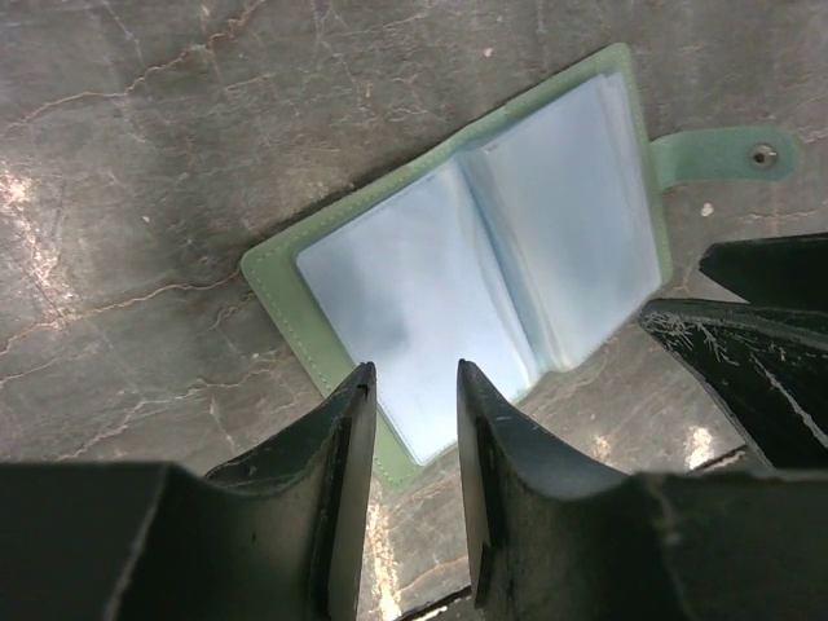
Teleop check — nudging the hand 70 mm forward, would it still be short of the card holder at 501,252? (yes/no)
No
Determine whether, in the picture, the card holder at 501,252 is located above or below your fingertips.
Above
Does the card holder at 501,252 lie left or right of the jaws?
Right
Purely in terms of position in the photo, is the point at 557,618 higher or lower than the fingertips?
Lower
